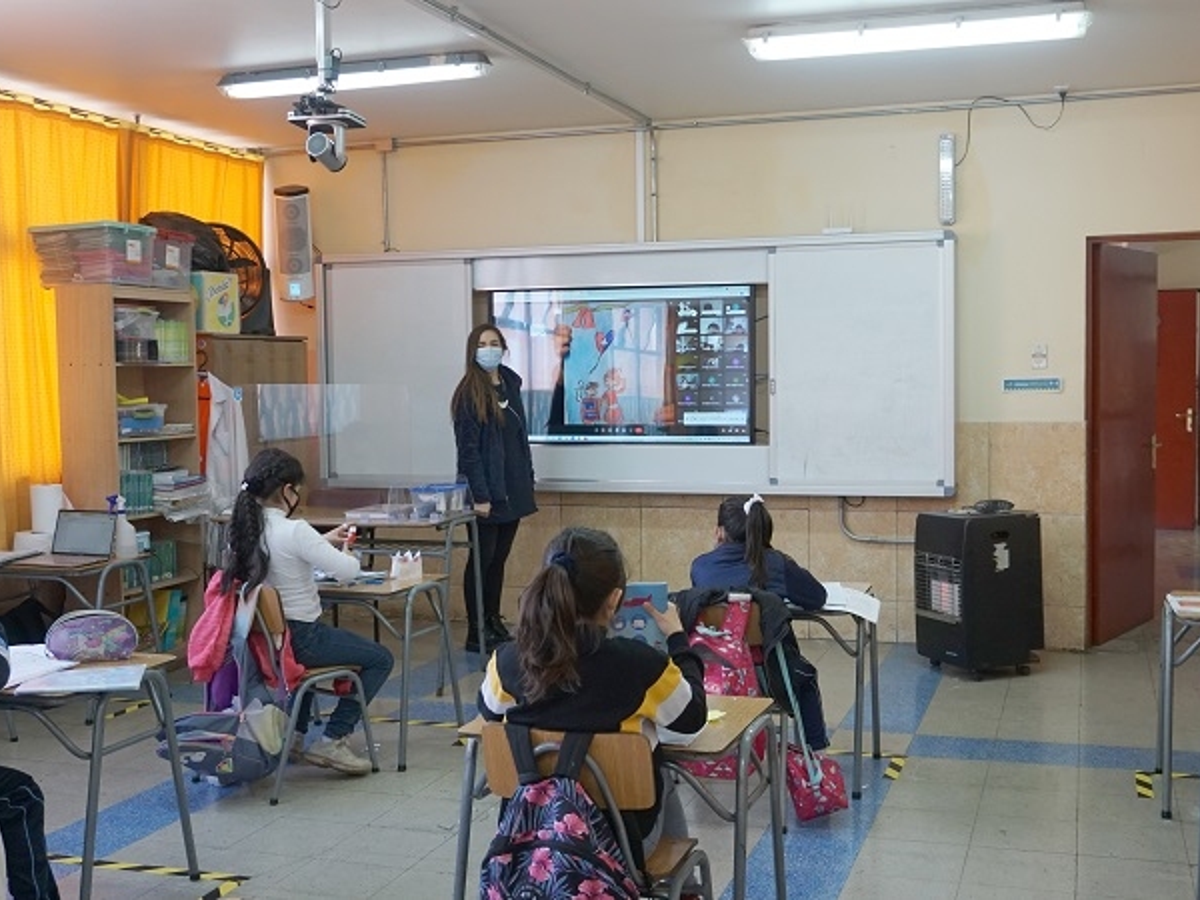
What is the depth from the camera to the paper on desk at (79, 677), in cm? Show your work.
Opposite edges: (20, 684), (144, 676)
True size across the view: about 31.0 cm
Apparent size = sqrt((144 - 20)^2 + (684 - 676)^2) = 124 px
Focal length: about 1370 px
Depth = focal length * true size / apparent size = 1370 * 31.0 / 124 = 342.5 cm
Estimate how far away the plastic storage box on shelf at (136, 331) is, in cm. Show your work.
Opposite edges: (135, 306), (135, 362)
True size across the view: about 26.4 cm
Apparent size = 362 - 306 = 56 px
Depth = focal length * true size / apparent size = 1370 * 26.4 / 56 = 645.9 cm
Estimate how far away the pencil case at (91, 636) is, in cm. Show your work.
Opposite edges: (44, 637), (138, 637)
True size across the view: about 25.0 cm
Apparent size = 138 - 44 = 94 px
Depth = focal length * true size / apparent size = 1370 * 25.0 / 94 = 364.4 cm
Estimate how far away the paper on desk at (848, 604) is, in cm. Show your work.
Opposite edges: (826, 593), (881, 608)
True size across the view: about 18.9 cm
Apparent size = sqrt((881 - 826)^2 + (608 - 593)^2) = 57 px
Depth = focal length * true size / apparent size = 1370 * 18.9 / 57 = 454.3 cm
